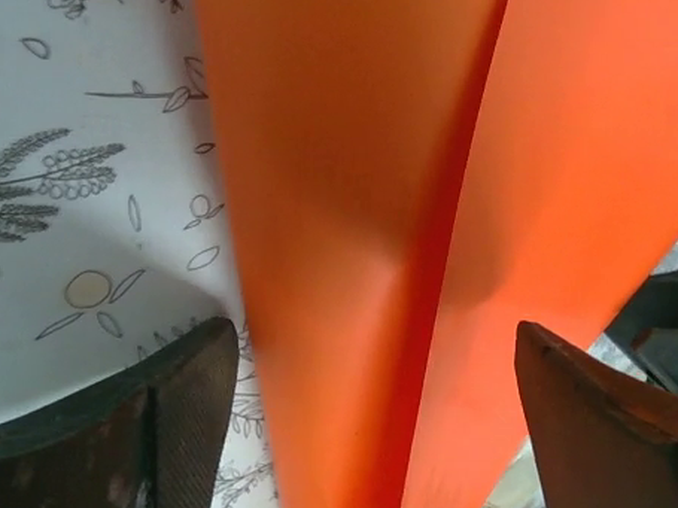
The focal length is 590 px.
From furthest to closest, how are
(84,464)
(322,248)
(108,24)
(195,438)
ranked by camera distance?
1. (322,248)
2. (195,438)
3. (108,24)
4. (84,464)

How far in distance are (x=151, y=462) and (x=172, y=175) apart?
0.056 metres

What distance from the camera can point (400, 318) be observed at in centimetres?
16.4

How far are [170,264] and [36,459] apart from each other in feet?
0.228

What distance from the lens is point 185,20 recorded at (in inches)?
4.16

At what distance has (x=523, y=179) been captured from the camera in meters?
0.166

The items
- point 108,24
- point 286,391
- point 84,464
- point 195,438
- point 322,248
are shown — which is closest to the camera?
point 84,464

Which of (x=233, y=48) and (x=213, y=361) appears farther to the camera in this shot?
(x=213, y=361)

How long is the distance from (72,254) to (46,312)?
0.013m

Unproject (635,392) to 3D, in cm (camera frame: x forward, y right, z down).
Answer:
(9.1, 4.8, 2.2)

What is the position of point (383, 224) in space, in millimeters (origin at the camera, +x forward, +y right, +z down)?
(143, 11, -7)

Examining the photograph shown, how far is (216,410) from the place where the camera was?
13.3 cm

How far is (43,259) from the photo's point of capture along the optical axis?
11.2 centimetres

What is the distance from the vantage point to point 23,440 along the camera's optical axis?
0.075 m

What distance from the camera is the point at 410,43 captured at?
122mm

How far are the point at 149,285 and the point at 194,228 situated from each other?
0.016 metres

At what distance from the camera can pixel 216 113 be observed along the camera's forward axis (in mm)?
114

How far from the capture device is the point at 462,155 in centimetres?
14.8

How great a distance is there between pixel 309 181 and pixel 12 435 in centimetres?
7.4

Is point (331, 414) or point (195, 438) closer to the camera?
point (195, 438)

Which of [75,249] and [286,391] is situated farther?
[286,391]

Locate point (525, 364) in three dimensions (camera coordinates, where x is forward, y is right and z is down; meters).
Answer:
(0.134, 0.044, 0.026)
